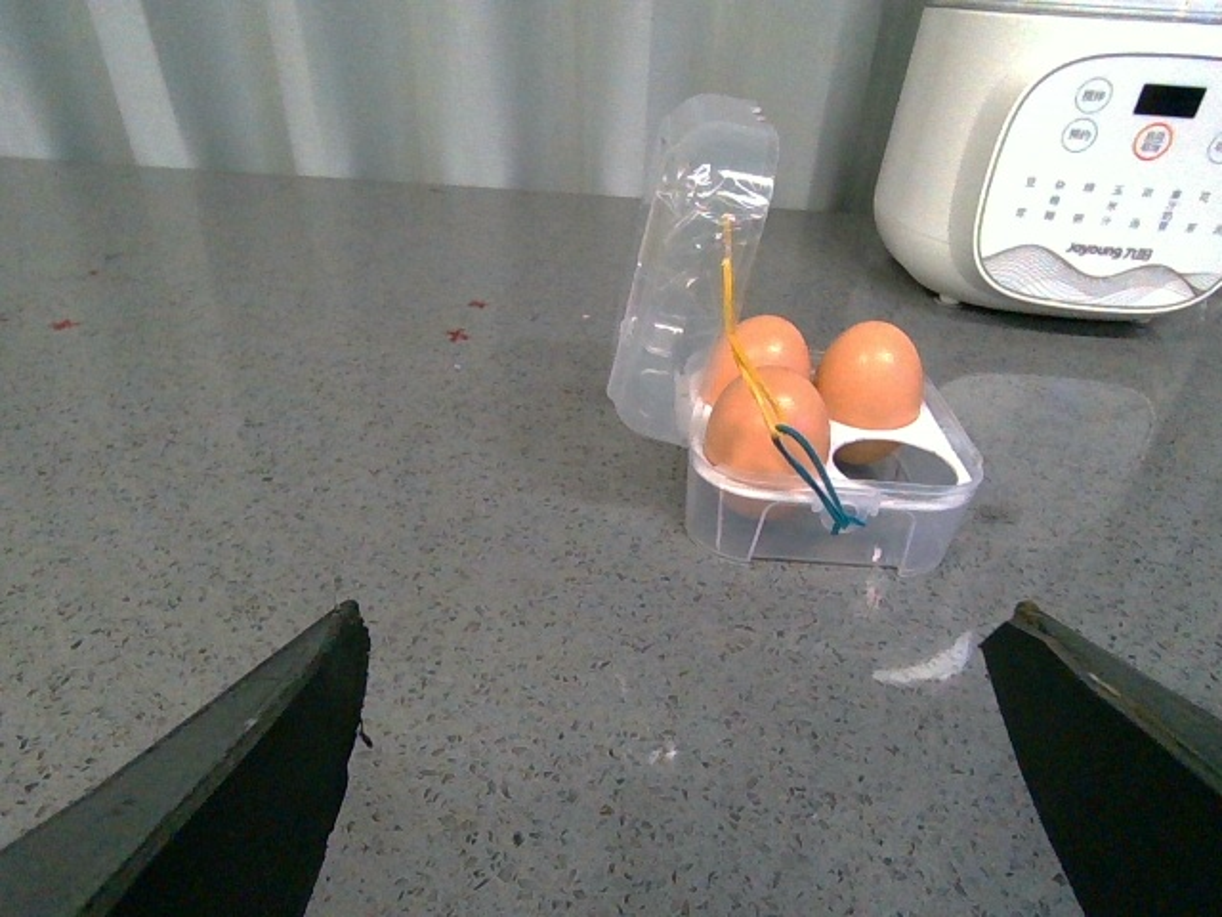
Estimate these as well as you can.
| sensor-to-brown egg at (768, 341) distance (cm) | 28.5 |
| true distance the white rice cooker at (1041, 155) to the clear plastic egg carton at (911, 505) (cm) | 27.4 |
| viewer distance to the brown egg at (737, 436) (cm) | 25.7 |
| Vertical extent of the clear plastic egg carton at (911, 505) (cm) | 3.4 |
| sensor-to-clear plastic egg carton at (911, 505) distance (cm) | 25.1 |
